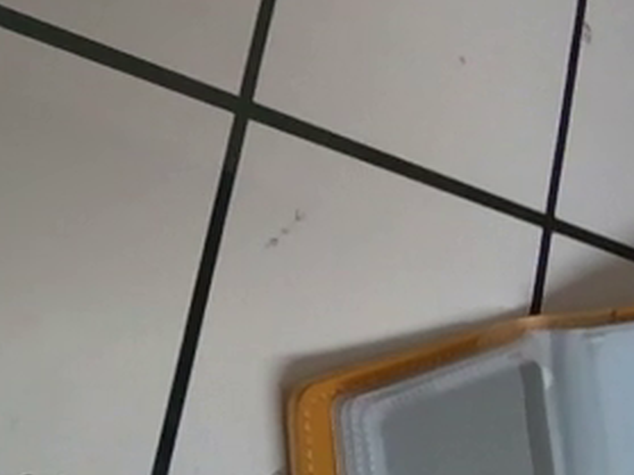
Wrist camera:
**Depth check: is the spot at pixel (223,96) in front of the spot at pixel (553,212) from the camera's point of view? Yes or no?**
yes

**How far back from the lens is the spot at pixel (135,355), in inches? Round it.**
7 inches

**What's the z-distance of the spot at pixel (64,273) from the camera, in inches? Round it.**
7 inches

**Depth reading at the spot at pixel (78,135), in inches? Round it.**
7 inches

